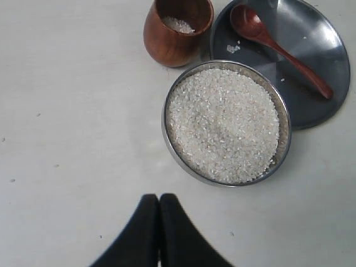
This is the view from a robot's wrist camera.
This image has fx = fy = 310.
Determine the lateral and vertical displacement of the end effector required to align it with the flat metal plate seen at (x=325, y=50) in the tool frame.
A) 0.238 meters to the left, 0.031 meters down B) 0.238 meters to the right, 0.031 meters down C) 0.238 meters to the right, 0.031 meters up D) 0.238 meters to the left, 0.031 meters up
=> C
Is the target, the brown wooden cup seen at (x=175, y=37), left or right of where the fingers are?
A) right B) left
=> A
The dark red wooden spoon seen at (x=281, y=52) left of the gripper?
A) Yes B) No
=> B
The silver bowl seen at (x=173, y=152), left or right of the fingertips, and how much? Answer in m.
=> 0.016 meters to the right
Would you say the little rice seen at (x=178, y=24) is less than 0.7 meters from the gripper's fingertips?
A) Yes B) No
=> A
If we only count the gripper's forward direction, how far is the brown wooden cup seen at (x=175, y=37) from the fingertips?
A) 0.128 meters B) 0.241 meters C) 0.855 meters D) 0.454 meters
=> B
